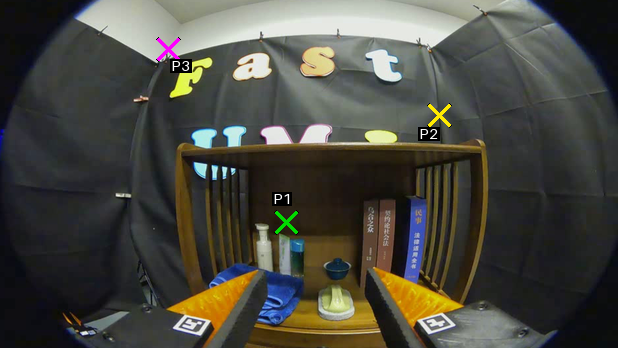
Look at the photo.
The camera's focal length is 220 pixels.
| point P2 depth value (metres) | 1.033 |
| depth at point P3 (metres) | 1.192 |
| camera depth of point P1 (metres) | 0.674 |
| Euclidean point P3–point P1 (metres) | 1.837 |
